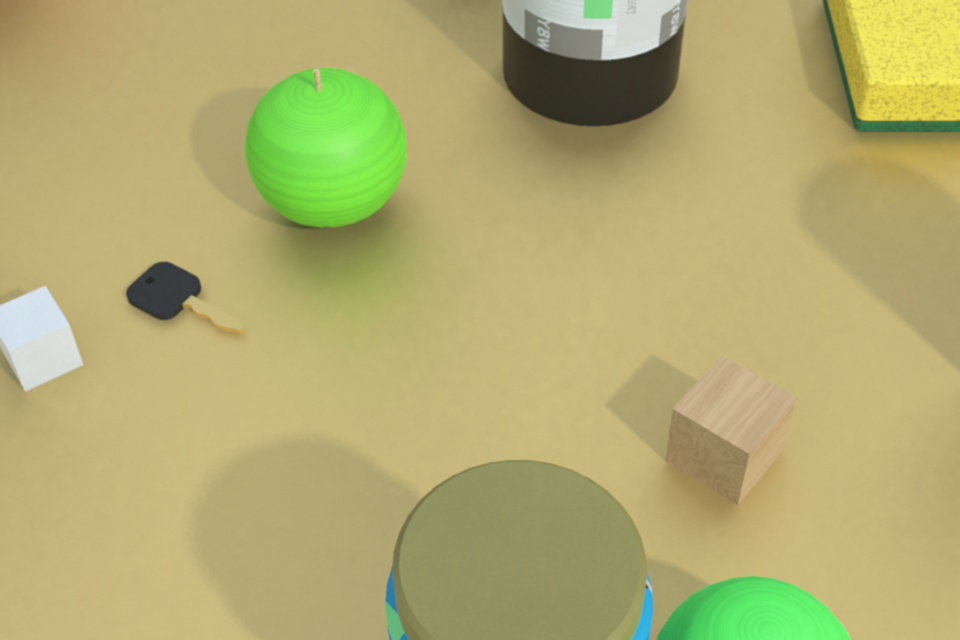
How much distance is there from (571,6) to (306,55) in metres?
0.157

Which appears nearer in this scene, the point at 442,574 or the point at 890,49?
the point at 442,574

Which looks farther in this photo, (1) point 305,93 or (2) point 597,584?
(1) point 305,93

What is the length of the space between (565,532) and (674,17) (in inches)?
12.96

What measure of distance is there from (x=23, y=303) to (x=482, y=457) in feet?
0.644

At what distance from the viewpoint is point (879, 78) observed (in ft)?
2.107

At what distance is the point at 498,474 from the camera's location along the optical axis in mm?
404

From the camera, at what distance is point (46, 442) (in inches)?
21.61

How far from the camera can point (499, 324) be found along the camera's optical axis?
23.11 inches

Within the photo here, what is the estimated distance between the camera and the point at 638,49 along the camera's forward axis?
2.102 ft

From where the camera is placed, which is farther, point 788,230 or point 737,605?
point 788,230

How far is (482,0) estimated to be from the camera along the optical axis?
0.739m

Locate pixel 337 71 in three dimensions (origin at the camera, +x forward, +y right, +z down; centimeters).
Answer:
(60.2, -6.2, -10.7)

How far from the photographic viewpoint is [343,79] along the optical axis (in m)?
0.596

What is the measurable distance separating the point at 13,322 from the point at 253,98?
0.611ft

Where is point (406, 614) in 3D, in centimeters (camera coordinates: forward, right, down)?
(37.5, -2.0, 7.9)

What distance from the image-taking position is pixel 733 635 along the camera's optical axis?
417 mm
